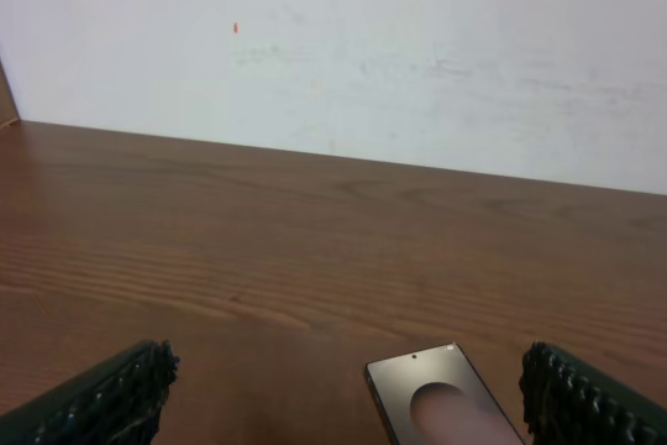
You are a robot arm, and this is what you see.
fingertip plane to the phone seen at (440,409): 10.7 cm
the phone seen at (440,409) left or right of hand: right
